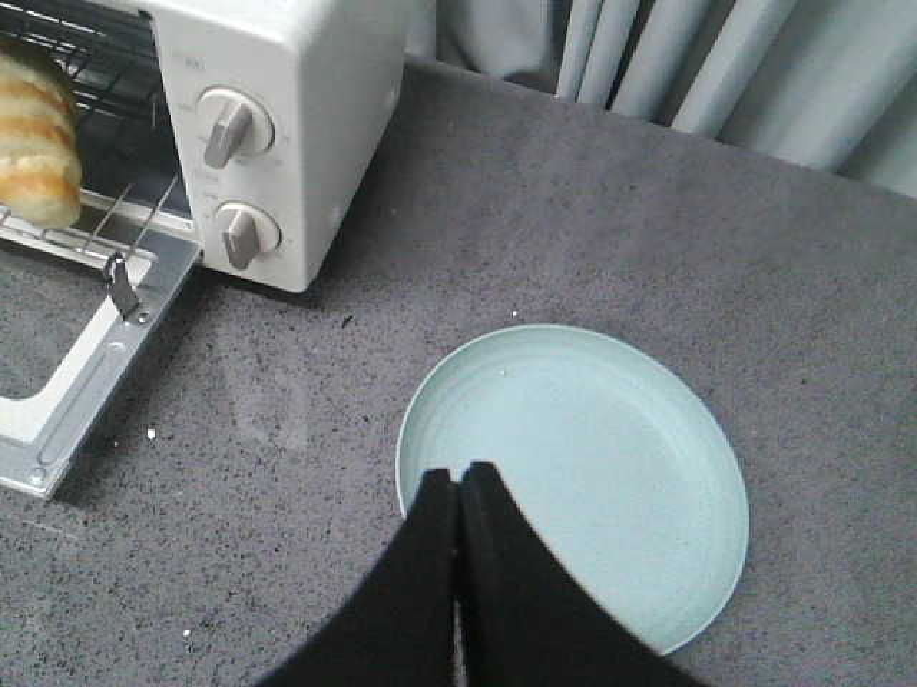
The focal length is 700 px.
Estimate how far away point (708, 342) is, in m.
0.49
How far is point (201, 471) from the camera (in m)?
0.39
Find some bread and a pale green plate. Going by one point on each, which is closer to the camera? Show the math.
Bread: at (39, 163), depth ≈ 35.5 cm
Pale green plate: at (616, 461), depth ≈ 42.5 cm
Depths: 35.5 < 42.5
Closer to the camera: bread
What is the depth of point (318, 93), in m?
0.33
